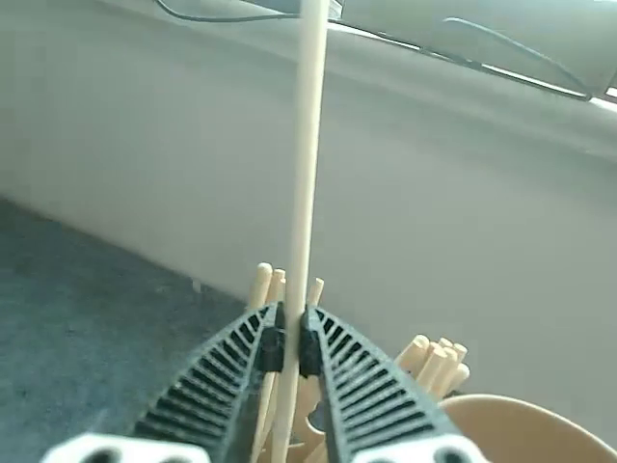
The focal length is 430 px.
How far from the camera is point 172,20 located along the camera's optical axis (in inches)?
14.19

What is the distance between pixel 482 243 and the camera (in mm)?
354

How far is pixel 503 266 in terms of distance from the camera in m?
0.355

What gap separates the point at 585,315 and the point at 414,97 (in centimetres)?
21.8

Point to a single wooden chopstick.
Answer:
(308,145)

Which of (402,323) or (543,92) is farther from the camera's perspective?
(402,323)

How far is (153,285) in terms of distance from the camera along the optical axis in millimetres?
444

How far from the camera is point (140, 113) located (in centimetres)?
42.2

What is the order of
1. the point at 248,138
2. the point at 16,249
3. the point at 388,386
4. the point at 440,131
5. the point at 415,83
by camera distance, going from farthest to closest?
the point at 16,249
the point at 248,138
the point at 440,131
the point at 415,83
the point at 388,386

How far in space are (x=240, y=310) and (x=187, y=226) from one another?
0.340 ft

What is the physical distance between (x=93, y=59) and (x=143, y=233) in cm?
17.9

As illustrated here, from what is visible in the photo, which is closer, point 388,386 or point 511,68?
point 388,386

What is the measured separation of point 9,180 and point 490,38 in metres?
0.536

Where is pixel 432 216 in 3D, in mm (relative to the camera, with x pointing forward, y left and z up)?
(361, -94, 13)

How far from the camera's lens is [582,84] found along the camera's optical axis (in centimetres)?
26.0

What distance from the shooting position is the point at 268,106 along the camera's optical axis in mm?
375

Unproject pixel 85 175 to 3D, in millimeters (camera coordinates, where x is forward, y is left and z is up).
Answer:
(472, 254, 62)

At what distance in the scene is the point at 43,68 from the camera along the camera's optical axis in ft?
1.443
